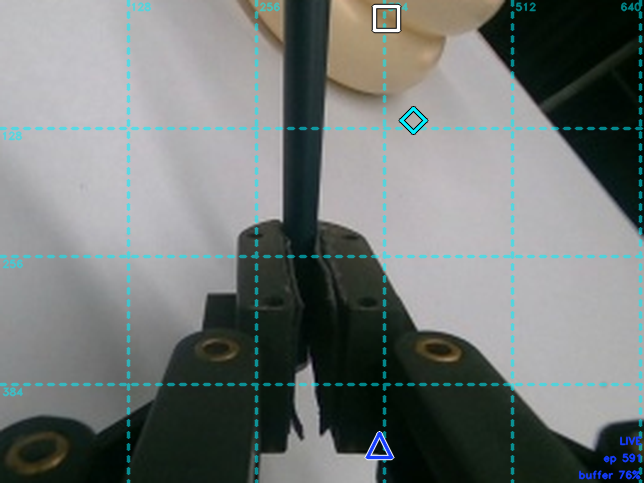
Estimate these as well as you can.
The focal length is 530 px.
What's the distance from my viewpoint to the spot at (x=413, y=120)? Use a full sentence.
Looking through the camera, the spot at (x=413, y=120) is about 24.2 cm away.

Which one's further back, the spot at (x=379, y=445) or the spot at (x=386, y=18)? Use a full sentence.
Between the spot at (x=379, y=445) and the spot at (x=386, y=18), the one lying at greater depth is the spot at (x=386, y=18).

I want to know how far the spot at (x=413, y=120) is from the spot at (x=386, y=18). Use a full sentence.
The Euclidean distance from the spot at (x=413, y=120) to the spot at (x=386, y=18) measures 6.0 cm.

